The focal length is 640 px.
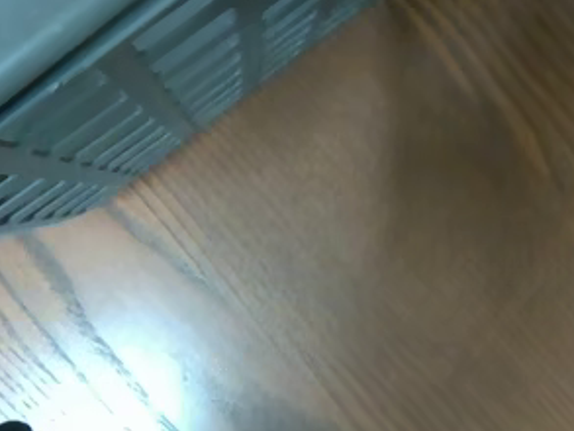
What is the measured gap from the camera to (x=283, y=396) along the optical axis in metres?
0.350

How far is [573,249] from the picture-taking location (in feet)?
1.163

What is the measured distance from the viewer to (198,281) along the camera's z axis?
0.352 metres

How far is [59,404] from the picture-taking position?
1.144 ft

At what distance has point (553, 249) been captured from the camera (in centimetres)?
35.4

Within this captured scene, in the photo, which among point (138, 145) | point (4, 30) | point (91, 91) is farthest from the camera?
point (138, 145)

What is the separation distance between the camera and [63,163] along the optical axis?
206 millimetres

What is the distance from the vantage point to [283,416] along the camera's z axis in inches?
13.75

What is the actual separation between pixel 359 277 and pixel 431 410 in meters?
0.086

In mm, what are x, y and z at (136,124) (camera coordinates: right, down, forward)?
(-51, -31, 225)

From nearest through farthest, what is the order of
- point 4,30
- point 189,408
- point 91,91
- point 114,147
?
1. point 4,30
2. point 91,91
3. point 114,147
4. point 189,408

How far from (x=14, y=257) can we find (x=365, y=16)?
23.2 cm

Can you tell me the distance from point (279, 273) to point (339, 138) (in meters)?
0.082

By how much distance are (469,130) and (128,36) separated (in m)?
0.263

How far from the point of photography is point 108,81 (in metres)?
0.161

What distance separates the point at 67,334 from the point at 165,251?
0.068 meters

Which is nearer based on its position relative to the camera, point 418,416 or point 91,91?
point 91,91

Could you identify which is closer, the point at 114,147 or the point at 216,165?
the point at 114,147

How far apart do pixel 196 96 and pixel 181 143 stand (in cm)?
10.1

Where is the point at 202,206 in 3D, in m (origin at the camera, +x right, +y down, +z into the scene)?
(-0.045, -0.004, 0.354)

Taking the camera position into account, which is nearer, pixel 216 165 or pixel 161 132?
pixel 161 132

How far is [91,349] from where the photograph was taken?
0.350m

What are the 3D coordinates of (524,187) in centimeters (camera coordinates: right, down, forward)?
(13.6, -1.6, 35.6)
